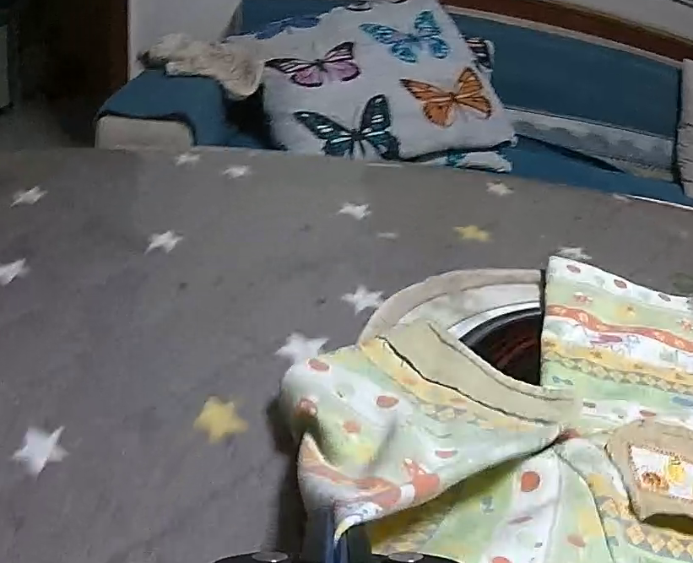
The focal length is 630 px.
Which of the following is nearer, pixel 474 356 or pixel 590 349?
pixel 474 356

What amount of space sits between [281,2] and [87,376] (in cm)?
167.5

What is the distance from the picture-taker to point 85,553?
192mm

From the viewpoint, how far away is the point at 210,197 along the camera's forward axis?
0.458 metres

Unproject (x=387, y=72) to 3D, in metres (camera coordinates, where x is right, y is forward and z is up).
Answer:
(0.101, 1.496, 0.519)

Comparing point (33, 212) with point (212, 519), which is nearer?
point (212, 519)

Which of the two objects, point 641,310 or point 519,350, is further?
point 641,310

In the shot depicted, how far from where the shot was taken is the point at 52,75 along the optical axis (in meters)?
3.216

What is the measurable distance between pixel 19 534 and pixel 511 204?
435 mm

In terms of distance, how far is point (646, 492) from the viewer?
225 mm

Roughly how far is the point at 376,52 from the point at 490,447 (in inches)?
56.95

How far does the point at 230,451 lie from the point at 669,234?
0.450 metres

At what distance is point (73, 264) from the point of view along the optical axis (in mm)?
361

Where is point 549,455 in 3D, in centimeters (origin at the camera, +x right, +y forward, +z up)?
(7.9, 22.8, -6.5)

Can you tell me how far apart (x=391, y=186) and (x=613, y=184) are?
1412 mm

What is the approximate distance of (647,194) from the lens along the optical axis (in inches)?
66.76

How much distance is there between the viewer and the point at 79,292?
0.334 metres

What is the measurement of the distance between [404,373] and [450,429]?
1.81 inches

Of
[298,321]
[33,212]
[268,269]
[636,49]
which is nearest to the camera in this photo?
[298,321]

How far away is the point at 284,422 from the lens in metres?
0.260

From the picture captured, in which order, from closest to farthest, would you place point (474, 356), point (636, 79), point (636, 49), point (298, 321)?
point (474, 356) < point (298, 321) < point (636, 79) < point (636, 49)

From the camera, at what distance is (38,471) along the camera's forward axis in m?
0.220

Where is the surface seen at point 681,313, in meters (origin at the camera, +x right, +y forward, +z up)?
(0.226, 0.384, -0.015)
